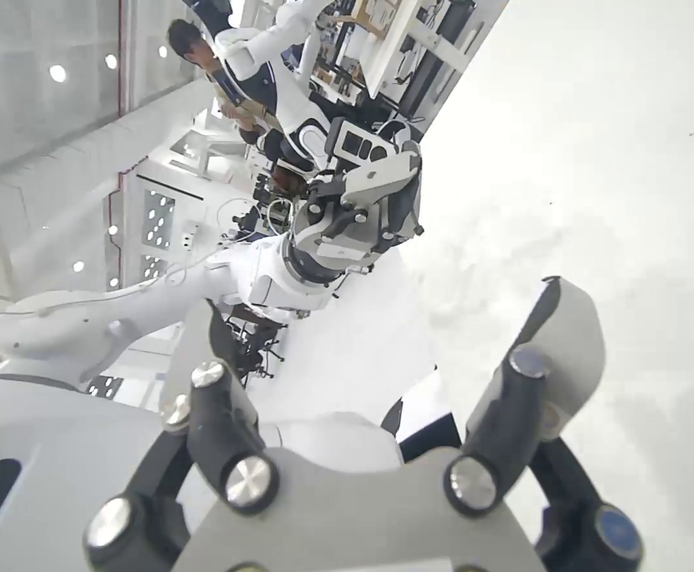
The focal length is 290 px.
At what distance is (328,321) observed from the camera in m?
2.797

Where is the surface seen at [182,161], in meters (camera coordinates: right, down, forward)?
(-2.454, -1.906, 4.736)

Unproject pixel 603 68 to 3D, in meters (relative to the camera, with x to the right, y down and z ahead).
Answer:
(0.223, -0.190, 0.216)

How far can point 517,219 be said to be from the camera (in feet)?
0.888

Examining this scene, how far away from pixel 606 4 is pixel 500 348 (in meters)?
0.332

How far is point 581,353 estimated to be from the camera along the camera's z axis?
7.0 cm

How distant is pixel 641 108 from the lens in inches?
7.15

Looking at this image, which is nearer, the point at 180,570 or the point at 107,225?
the point at 180,570

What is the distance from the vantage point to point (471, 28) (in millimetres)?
1626

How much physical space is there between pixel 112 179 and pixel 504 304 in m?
5.370

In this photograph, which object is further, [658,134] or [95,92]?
[95,92]

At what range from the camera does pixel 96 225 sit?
444.0cm

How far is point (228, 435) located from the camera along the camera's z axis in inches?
2.85

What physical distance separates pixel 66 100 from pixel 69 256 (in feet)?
6.061

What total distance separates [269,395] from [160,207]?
3251mm

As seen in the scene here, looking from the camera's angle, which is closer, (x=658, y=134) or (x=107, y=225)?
(x=658, y=134)

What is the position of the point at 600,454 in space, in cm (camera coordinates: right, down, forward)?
(16.0, 10.6, 16.3)

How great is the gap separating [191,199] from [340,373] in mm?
3959

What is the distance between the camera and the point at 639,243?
0.549 feet

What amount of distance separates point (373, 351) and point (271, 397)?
2461 mm

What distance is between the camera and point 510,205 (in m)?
0.282

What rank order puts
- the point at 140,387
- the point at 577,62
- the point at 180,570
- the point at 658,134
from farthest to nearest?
1. the point at 140,387
2. the point at 577,62
3. the point at 658,134
4. the point at 180,570

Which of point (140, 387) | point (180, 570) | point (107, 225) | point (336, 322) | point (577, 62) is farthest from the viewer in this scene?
point (107, 225)
